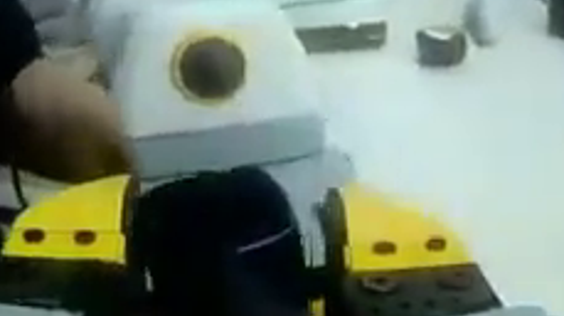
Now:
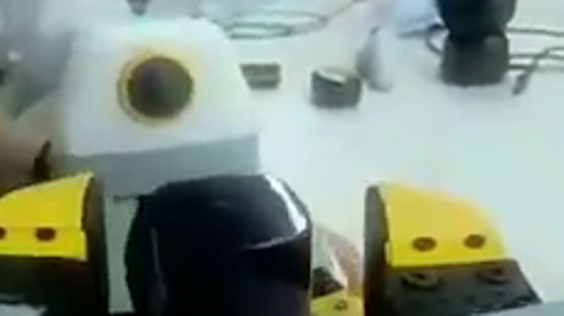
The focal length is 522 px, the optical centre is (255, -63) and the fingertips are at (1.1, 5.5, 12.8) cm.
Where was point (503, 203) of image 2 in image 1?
out of view
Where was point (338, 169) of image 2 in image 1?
[438, 132]
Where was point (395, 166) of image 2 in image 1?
[493, 129]
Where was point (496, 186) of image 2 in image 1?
out of view
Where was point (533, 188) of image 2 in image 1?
out of view
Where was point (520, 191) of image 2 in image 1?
out of view
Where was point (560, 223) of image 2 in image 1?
out of view
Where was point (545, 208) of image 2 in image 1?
out of view
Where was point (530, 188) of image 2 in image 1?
out of view
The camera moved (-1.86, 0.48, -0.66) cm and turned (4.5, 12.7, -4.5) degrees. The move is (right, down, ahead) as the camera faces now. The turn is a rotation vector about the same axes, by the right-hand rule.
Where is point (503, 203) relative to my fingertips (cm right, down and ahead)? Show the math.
In image 1: out of view, so can't triangulate
Depth ≈ 27.1 cm
Right of the camera ≈ 15.6 cm
Down from the camera ≈ 16.7 cm
From the fingertips = (right, down, depth) - fingertips = (15.6, 16.7, 27.1) - (1.1, 5.5, 12.8) = (14.5, 11.2, 14.3) cm
Between the fingers? no
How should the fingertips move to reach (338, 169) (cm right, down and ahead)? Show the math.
In image 1: (438, 132)
Lens distortion: too large to triangulate
Depth ≈ 35.5 cm
Right of the camera ≈ 6.1 cm
Down from the camera ≈ 17.0 cm
From the fingertips = (right, down, depth) - fingertips = (6.1, 17.0, 35.5) - (1.1, 5.5, 12.8) = (5.0, 11.5, 22.7) cm
Between the fingers? no
